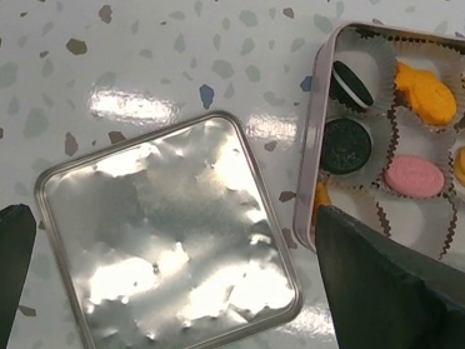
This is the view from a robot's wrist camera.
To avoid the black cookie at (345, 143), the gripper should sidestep left.
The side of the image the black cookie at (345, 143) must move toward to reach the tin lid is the left.
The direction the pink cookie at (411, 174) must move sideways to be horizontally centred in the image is left.
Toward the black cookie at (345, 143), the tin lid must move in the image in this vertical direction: up.
